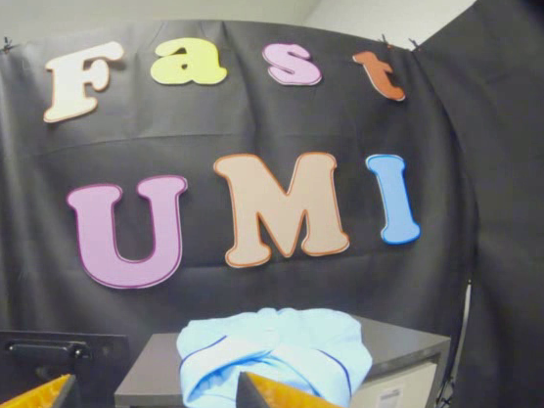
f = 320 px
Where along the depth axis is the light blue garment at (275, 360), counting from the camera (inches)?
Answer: Around 9.1 in.
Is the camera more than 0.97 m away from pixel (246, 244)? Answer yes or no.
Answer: No.
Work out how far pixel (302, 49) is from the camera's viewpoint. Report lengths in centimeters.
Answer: About 102.4 cm.
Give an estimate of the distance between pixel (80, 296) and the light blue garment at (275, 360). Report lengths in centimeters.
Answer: I get 61.8 cm.
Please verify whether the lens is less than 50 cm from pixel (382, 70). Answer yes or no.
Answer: No.
